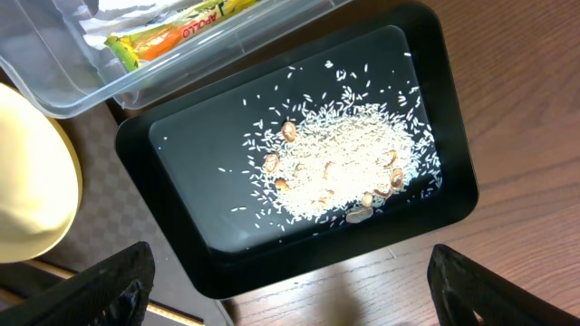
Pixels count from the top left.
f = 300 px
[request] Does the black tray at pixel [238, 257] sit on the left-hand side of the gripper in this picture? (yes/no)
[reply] yes
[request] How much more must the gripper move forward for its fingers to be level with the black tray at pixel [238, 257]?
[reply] 0.171 meters forward.
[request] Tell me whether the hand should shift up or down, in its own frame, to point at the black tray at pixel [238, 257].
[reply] Down.
